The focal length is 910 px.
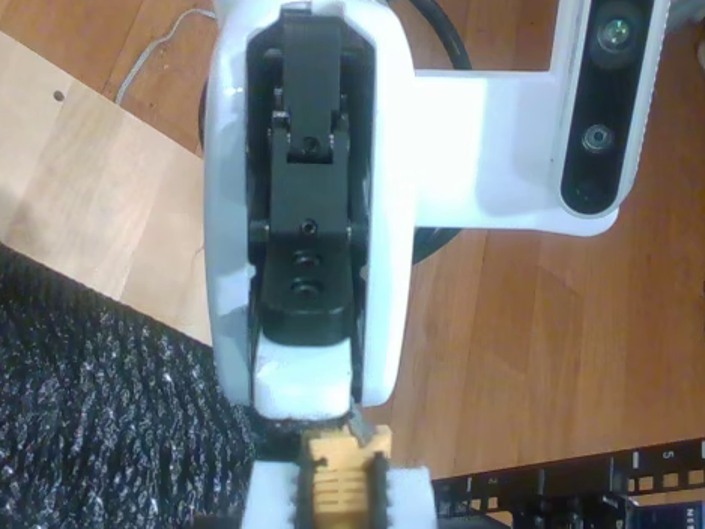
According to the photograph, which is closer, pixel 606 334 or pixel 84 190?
pixel 84 190

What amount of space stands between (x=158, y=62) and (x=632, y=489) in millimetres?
1305

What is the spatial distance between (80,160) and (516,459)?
57.78 inches

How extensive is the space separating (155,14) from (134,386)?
1283mm

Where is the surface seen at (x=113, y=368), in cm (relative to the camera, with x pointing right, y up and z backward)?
(-13.6, -6.0, -52.2)

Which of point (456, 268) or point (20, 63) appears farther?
point (456, 268)

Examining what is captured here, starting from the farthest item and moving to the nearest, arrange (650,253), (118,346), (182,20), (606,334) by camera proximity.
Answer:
1. (650,253)
2. (606,334)
3. (182,20)
4. (118,346)

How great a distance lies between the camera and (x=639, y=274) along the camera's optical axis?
245.3cm

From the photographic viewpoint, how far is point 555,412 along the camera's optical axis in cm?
206.1

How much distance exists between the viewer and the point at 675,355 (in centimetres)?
247.4

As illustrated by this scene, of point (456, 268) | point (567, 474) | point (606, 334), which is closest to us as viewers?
point (567, 474)

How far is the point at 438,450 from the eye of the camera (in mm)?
1786

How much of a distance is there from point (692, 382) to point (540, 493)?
2.083 metres

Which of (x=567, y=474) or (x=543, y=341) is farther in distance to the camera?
(x=543, y=341)

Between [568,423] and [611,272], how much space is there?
473 millimetres

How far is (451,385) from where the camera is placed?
6.110 feet

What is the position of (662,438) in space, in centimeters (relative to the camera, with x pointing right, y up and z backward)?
(78.5, -44.1, -232.7)

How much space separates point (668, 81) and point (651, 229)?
574 millimetres

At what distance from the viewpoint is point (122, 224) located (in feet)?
2.173

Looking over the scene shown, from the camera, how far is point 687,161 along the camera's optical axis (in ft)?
9.196

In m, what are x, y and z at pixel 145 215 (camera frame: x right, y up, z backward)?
(-0.153, 0.036, -0.677)

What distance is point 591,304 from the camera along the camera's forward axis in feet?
7.447

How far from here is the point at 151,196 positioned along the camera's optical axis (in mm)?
686
